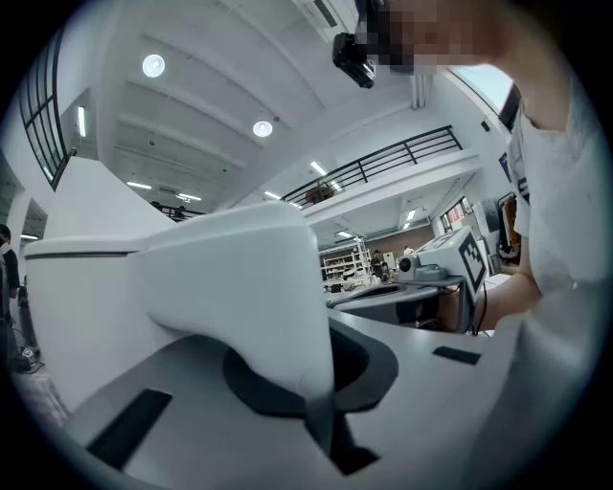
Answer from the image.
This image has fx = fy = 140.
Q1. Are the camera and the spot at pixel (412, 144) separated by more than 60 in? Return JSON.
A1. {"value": true}

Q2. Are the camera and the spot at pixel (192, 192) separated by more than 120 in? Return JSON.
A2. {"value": true}

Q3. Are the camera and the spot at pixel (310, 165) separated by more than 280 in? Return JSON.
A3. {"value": false}

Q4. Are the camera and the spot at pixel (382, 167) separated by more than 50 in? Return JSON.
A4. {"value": true}

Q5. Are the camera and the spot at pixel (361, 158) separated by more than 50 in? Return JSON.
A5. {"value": true}

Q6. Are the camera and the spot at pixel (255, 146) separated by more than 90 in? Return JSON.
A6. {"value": true}

